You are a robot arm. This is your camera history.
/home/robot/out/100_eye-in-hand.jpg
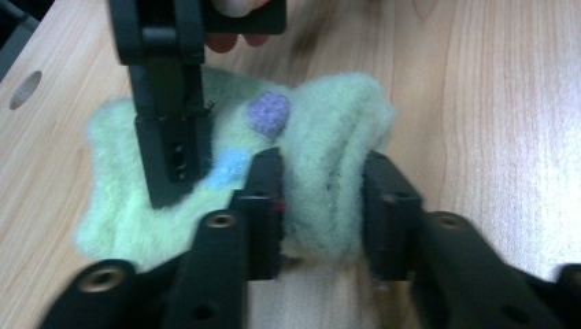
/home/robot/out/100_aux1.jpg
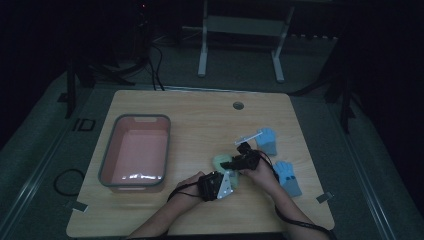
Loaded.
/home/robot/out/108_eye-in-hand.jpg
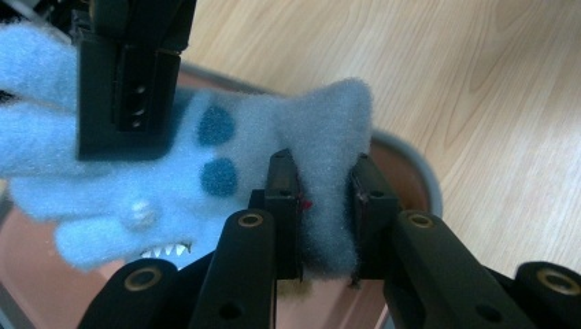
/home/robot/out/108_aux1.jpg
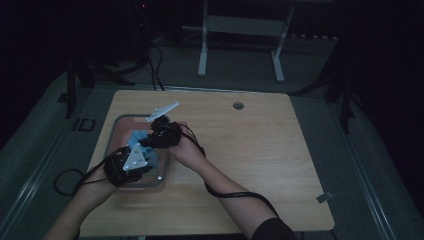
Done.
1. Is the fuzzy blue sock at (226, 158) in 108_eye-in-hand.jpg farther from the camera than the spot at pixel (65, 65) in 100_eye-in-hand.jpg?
no
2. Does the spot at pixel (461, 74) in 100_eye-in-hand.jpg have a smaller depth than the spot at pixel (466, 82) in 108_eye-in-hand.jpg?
yes
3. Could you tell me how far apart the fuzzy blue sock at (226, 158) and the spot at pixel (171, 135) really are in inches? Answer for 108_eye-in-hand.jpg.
0.9in
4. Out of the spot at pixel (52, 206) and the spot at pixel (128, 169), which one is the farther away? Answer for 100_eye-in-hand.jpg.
the spot at pixel (52, 206)
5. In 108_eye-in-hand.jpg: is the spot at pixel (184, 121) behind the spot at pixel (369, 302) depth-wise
no
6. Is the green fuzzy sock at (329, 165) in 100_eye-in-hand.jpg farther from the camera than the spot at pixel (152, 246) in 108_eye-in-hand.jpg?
no
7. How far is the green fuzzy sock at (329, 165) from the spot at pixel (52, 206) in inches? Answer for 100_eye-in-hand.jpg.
8.3in
